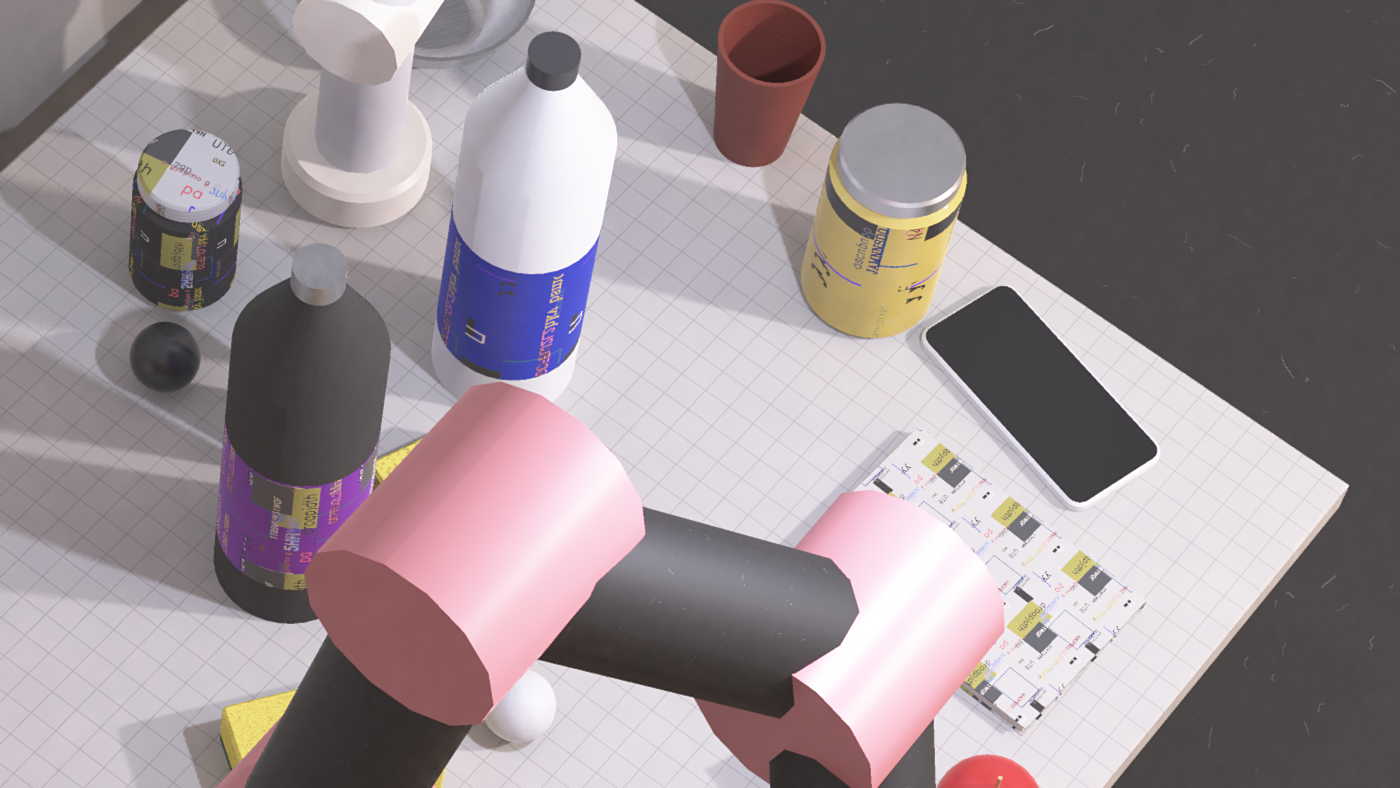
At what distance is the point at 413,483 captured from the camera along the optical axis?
2.211m

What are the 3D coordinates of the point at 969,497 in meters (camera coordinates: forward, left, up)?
(2.933, -0.163, -0.063)

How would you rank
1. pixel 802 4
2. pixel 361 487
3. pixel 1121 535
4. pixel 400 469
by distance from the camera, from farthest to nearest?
1. pixel 802 4
2. pixel 1121 535
3. pixel 361 487
4. pixel 400 469

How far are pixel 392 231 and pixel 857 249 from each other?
0.971ft

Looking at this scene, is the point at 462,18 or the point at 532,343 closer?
the point at 532,343

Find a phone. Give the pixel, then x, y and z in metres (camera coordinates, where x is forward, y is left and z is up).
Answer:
[1040,397], at (2.981, -0.210, -0.002)

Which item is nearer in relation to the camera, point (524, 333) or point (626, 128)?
point (524, 333)

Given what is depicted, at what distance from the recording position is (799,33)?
301.3 centimetres

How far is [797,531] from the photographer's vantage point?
2.916 m

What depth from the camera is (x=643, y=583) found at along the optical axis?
2.260m

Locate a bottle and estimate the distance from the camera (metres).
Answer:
[524,226], 2.765 metres

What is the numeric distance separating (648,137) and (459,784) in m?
0.482

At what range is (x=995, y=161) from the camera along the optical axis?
398.3cm

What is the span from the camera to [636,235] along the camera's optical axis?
3018 mm

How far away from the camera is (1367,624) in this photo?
378.7 cm

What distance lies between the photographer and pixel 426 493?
2.204 meters

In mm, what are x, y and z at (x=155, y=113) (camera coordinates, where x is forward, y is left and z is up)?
(3022, 340, 175)

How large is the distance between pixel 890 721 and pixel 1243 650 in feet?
4.743

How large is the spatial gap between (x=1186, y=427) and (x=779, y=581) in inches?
28.41
